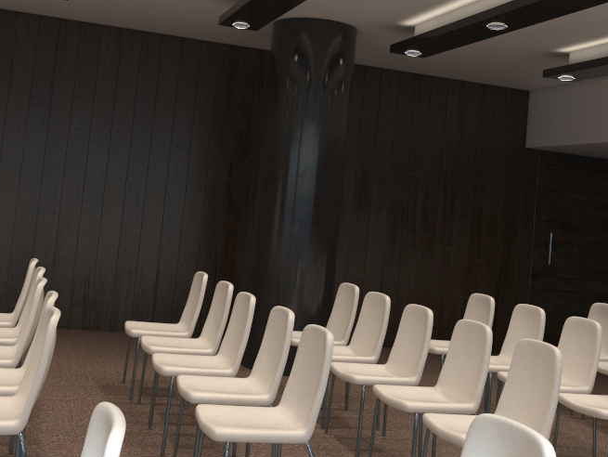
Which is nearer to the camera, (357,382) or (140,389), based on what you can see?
(357,382)

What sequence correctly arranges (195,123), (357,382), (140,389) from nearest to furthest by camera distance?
(357,382), (140,389), (195,123)

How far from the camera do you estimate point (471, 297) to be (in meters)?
7.08

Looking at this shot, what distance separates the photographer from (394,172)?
30.9ft

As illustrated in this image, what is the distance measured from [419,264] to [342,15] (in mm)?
3576

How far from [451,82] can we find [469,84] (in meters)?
0.24

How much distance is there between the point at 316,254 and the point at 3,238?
10.5 ft

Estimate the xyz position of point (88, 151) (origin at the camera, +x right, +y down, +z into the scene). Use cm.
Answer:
(-222, -78, 822)

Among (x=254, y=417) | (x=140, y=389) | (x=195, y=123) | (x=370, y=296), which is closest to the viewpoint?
(x=254, y=417)

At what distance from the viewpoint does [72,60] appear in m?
8.10

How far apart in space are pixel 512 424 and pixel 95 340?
602 centimetres

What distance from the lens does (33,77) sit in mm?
7984

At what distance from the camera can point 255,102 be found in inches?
347

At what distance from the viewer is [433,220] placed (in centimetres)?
962

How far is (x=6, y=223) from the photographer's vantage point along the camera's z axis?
798cm

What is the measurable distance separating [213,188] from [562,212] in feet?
14.4

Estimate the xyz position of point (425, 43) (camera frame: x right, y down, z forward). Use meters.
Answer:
(1.02, -1.55, 6.77)

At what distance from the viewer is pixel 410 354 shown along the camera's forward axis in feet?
17.8

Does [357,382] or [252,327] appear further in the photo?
[252,327]

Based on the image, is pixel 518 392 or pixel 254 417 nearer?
pixel 254 417

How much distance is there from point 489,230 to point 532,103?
162 cm

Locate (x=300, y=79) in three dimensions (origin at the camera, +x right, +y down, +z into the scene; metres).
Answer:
(-0.03, -1.33, 7.18)

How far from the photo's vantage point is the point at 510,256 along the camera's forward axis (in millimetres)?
9997
